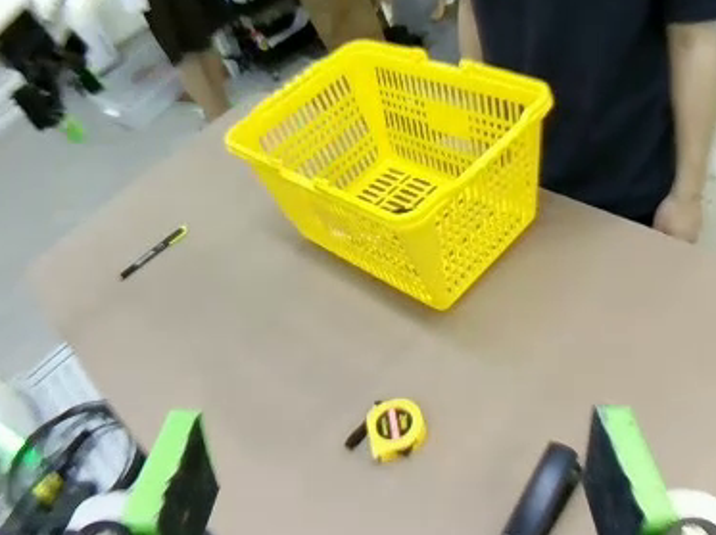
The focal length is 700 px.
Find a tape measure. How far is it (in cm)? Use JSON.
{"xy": [390, 430], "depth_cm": 68.4}
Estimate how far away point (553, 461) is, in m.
0.572
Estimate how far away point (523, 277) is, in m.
0.814
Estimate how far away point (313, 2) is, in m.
2.380
